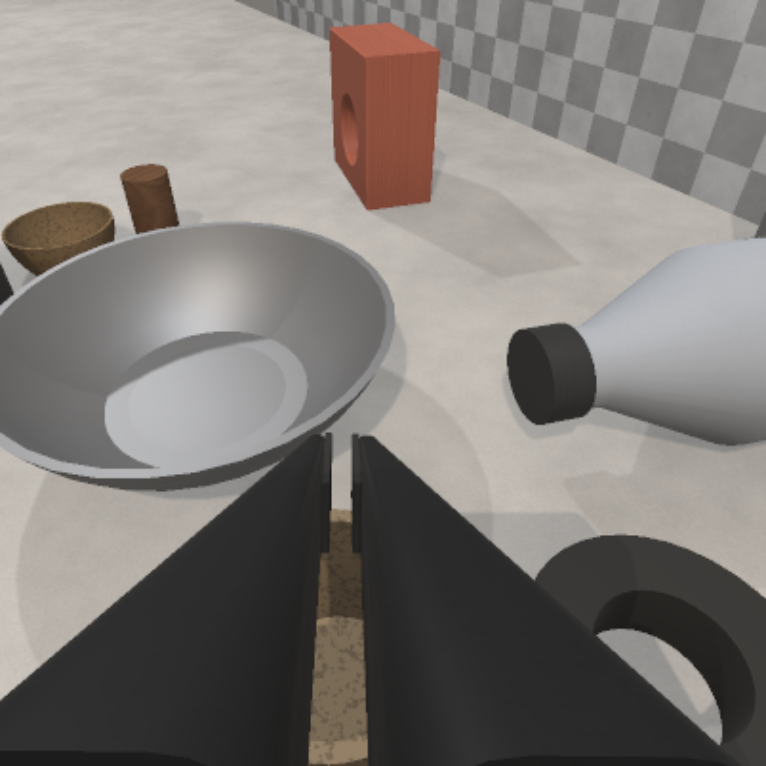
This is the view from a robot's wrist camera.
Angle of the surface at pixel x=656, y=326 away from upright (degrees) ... 58
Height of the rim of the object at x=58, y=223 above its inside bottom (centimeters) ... 2
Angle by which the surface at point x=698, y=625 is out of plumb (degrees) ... 0
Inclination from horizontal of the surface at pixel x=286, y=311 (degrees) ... 43
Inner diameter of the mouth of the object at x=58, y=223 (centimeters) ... 5
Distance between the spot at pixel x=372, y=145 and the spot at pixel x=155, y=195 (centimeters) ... 12
